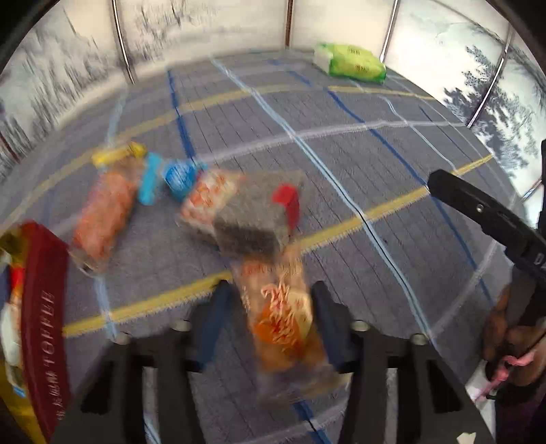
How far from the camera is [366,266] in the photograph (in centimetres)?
13.5

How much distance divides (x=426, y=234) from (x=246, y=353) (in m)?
0.171

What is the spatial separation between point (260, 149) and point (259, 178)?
6.9cm

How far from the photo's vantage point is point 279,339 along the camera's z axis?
0.097m

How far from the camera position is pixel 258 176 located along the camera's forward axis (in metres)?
0.131

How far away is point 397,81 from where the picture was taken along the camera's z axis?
14.30 inches

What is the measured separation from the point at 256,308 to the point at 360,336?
0.055 meters

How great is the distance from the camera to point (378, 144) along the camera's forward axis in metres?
0.202

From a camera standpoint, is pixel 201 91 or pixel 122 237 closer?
pixel 122 237

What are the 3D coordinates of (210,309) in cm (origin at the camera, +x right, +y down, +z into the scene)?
(-2.8, 3.5, 8.8)

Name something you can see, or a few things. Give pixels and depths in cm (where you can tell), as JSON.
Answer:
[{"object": "yellow-ended packet", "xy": [119, 154]}, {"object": "orange snack packet", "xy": [283, 318], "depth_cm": 10.1}, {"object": "red toffee tin", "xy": [40, 307]}, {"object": "orange-filled packet", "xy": [102, 219], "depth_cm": 12.4}, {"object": "blue wrapper", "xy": [170, 178], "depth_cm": 13.5}, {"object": "grey checked cloth", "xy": [358, 164], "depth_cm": 18.3}]

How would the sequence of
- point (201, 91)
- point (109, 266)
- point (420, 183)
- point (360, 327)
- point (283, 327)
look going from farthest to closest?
point (201, 91) > point (420, 183) > point (109, 266) > point (283, 327) > point (360, 327)

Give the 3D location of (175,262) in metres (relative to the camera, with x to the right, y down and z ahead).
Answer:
(-0.065, 0.020, 0.132)

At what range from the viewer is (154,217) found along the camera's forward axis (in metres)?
0.148

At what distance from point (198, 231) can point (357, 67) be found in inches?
15.79

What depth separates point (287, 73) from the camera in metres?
0.292

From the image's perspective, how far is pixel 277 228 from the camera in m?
0.103

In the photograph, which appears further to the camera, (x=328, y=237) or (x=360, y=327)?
(x=328, y=237)
